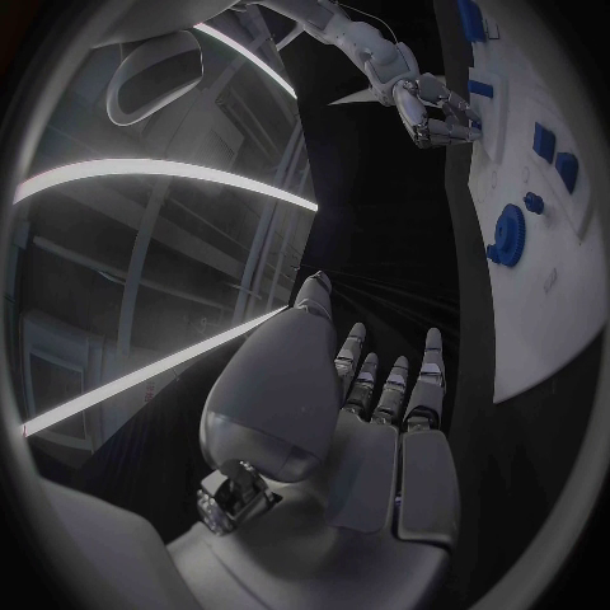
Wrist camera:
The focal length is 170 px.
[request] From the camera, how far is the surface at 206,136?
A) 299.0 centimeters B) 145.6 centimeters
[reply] B
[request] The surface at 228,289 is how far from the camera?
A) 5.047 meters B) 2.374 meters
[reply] B
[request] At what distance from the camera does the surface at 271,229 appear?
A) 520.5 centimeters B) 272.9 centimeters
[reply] B
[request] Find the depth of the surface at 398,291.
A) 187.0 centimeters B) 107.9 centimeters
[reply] B
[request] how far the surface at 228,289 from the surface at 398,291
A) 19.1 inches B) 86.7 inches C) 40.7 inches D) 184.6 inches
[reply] B
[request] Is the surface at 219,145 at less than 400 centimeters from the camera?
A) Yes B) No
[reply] A
